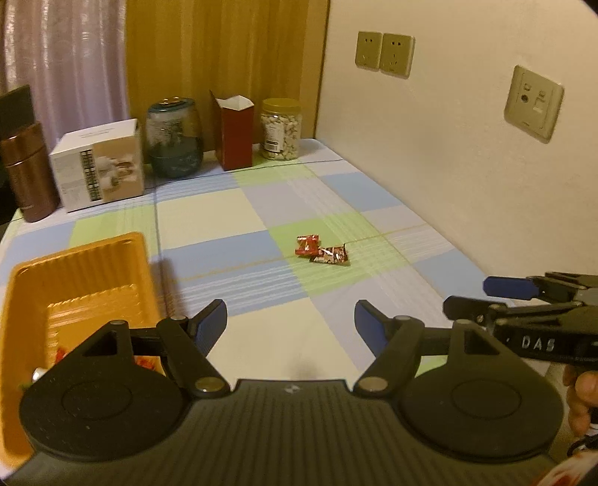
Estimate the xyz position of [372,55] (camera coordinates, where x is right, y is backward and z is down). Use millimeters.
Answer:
(179, -501, -396)

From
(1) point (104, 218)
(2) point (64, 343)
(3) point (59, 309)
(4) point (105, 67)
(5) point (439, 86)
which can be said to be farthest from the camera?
(4) point (105, 67)

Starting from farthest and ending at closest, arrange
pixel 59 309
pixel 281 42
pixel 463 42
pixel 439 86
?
pixel 281 42 > pixel 439 86 > pixel 463 42 > pixel 59 309

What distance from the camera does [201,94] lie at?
58.7 centimetres

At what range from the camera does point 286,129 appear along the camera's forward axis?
2.020 feet

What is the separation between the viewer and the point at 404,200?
0.553m

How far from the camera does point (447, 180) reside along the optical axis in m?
0.439

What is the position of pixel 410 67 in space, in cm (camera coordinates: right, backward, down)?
(23.1, -43.2, -32.5)

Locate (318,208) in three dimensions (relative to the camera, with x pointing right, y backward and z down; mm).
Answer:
(50, -511, -51)

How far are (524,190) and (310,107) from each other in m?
0.608

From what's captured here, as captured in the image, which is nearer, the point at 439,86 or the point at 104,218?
the point at 439,86

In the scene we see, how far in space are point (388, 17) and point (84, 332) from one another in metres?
0.755

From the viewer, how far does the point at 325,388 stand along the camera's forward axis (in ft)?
0.196

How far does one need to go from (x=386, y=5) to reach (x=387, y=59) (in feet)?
0.438

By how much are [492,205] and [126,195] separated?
672 millimetres

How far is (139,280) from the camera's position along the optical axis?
298mm

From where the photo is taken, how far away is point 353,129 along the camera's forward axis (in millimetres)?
645

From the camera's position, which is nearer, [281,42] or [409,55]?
[409,55]

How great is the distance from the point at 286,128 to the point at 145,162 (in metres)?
0.346

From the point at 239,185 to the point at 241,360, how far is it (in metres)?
0.374

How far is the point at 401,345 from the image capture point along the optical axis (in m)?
0.077

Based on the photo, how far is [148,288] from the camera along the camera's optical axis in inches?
10.30

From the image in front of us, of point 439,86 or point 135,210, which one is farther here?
point 135,210
